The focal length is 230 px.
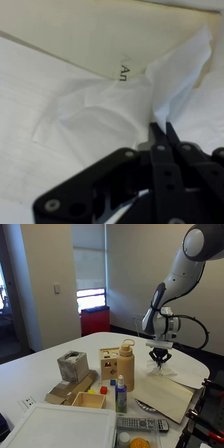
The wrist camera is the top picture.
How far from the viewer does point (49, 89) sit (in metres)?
0.195

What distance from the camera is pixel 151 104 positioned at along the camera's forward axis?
166 mm

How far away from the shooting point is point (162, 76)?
0.161 m

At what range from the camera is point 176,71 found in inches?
6.22

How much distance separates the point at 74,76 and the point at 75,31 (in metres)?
0.035

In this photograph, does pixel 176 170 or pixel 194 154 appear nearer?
pixel 176 170

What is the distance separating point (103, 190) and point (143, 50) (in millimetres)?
123

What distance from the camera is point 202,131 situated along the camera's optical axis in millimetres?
187

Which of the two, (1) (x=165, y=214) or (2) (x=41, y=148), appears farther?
(2) (x=41, y=148)

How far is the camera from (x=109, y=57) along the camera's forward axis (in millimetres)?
187

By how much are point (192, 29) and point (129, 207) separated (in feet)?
0.482

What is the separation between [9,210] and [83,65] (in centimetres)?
16.9

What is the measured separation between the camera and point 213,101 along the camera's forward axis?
18.7cm

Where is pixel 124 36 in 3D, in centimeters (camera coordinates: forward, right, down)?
(18.2, 1.0, -6.0)

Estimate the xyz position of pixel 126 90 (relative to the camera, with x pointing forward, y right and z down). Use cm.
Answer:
(18.0, 1.1, -1.7)

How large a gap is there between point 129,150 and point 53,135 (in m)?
0.101

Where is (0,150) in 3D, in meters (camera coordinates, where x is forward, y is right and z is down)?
(0.210, -0.101, 0.035)

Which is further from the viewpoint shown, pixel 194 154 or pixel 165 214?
pixel 194 154

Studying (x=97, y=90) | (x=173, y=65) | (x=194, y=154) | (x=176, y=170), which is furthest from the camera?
(x=97, y=90)

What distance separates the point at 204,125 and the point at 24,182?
0.171m

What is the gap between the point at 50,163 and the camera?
21.1 cm

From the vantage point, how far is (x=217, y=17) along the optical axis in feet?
0.570

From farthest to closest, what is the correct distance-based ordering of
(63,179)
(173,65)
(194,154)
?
(63,179) > (173,65) > (194,154)
